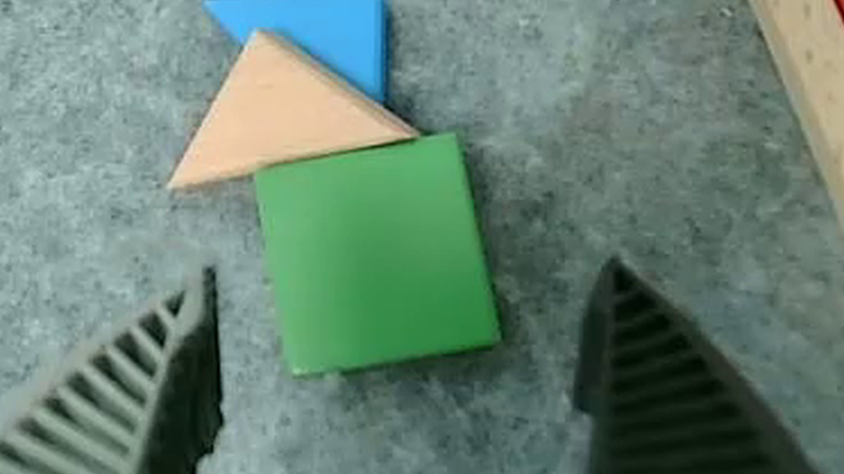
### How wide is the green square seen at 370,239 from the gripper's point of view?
3.2 centimetres

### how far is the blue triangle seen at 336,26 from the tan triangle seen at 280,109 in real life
2.0 centimetres

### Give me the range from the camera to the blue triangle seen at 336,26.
17.0 centimetres

